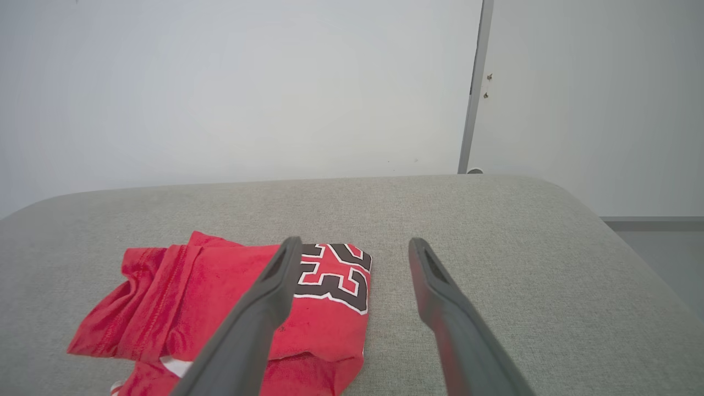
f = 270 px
The distance from the camera to the surface at (192, 78) is 56 centimeters.
The camera is separated from the surface at (313, 213) by 38 centimeters.
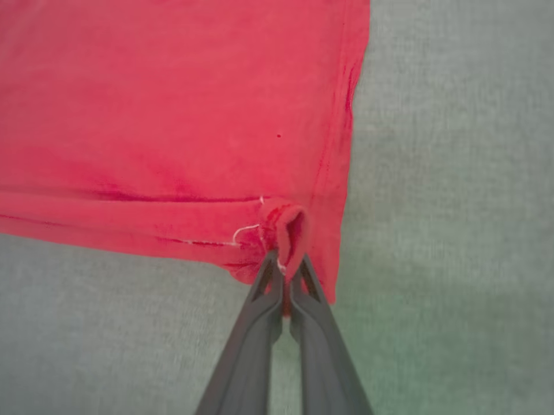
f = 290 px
The distance from the camera to the surface at (131, 154) is 18 centimeters.
The camera is separated from the surface at (487, 197) by 14 centimeters.
